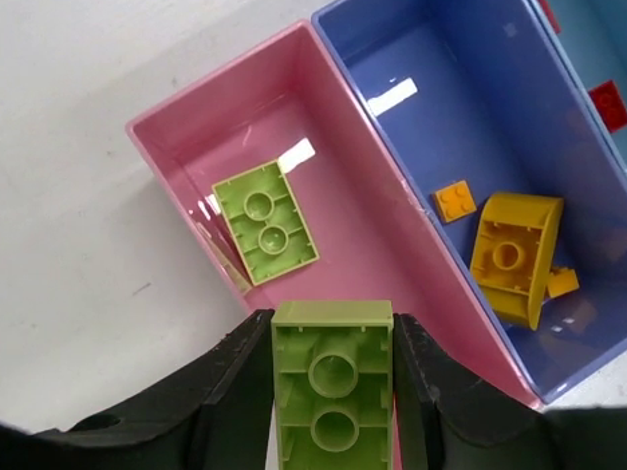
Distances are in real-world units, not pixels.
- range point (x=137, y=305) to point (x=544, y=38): 209 mm
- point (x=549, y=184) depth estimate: 240 mm
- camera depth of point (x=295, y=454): 140 mm
